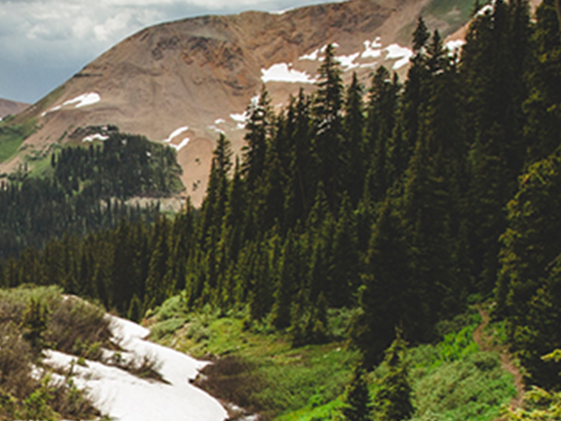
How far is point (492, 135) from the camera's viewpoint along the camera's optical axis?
4268cm

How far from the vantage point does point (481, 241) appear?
42.5 meters

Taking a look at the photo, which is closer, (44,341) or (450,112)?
(44,341)

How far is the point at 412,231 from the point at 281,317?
1097 centimetres

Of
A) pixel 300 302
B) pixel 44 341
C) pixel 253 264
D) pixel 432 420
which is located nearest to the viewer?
pixel 432 420

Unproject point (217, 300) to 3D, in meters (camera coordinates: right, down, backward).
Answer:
(-5.36, 6.68, -60.85)

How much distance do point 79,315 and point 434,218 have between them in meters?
16.4

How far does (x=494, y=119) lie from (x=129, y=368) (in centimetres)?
2233

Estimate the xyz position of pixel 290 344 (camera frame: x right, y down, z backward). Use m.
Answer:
(-0.32, 6.93, -43.89)

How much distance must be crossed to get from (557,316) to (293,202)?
137ft

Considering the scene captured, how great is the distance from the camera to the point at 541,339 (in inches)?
888

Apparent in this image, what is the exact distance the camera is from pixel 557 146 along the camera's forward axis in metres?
23.9

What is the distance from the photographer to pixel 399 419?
22012 mm

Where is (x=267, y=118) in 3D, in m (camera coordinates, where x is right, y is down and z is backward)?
(-2.40, -8.05, -74.16)

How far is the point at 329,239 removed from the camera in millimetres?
48374

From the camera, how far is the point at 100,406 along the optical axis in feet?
74.9

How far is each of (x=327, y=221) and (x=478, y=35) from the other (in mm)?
20333

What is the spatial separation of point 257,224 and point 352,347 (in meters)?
27.7

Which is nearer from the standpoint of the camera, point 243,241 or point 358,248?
point 358,248

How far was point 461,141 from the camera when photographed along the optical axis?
178 ft

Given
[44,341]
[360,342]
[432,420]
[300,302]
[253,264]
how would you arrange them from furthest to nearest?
[253,264]
[300,302]
[360,342]
[44,341]
[432,420]

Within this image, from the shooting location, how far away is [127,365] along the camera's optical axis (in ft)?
107

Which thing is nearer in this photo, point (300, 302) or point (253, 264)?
point (300, 302)
